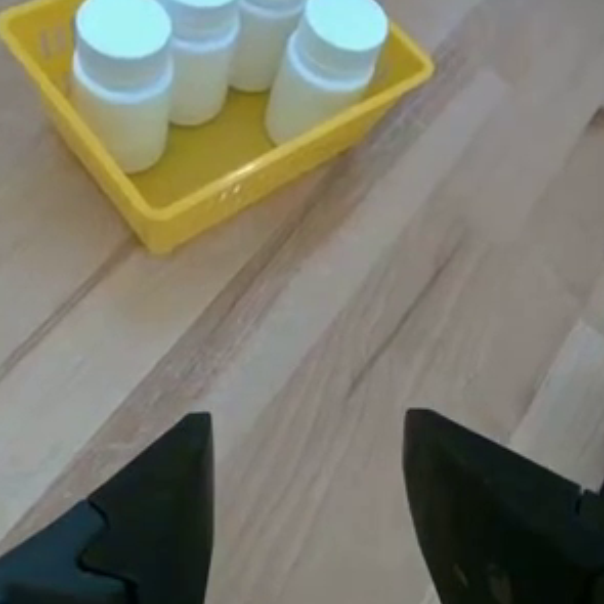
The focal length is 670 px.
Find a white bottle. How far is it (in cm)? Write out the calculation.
Pixel: (121, 80)
Edge pixels: (73, 77), (171, 84)
Size in the image = √((171 - 73)² + (84 - 77)²) = 98 px
Physical size ≈ 3.8 cm
Depth = focal length × physical size / size in the image = 670 × 3.8 / 98 = 26.0 cm
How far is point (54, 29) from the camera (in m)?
0.275
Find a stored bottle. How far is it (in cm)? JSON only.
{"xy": [334, 44], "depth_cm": 26.4}
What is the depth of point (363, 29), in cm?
26.8
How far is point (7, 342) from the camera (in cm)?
26.8
